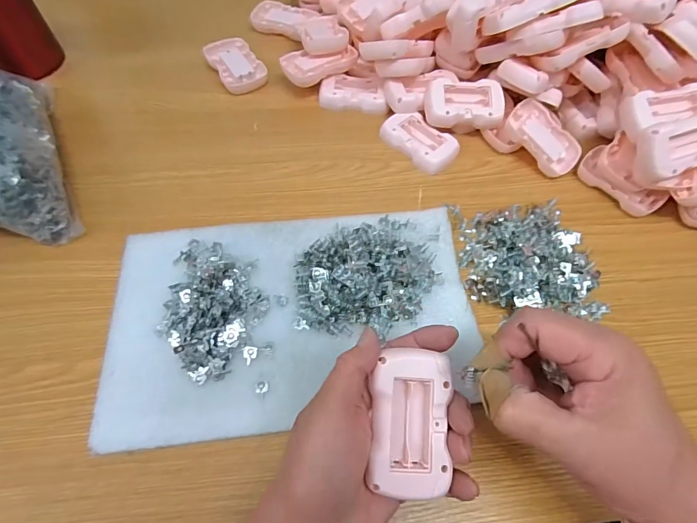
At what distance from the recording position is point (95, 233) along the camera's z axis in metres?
0.387

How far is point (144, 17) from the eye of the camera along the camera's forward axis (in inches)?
23.68

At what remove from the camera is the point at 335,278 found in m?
0.330

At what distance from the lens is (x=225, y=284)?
0.342 m

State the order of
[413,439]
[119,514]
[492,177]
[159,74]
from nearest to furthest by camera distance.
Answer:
[413,439] < [119,514] < [492,177] < [159,74]

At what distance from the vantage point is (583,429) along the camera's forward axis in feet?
0.620

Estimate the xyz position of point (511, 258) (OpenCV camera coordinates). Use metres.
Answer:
(0.153, -0.003, 0.374)

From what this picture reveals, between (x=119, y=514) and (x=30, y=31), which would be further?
(x=30, y=31)

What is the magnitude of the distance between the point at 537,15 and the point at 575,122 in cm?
14.5

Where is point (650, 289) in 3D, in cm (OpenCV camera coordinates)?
(29.7, 2.8, 39.2)

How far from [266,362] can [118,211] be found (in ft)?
0.737

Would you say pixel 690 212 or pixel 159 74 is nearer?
pixel 690 212

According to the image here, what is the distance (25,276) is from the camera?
361 mm

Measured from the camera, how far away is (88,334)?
0.340 metres

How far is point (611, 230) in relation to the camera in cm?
42.0

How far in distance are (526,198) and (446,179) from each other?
92mm

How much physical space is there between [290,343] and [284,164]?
20.8cm

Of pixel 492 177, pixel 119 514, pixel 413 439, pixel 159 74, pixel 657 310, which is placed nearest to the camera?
pixel 413 439

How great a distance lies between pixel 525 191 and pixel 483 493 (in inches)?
12.12

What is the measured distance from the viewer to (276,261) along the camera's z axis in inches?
14.48

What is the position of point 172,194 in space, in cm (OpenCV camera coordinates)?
(-18.1, -6.9, 41.0)

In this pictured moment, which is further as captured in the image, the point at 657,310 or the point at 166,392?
the point at 657,310

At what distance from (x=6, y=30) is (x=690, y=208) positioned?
2.543 ft
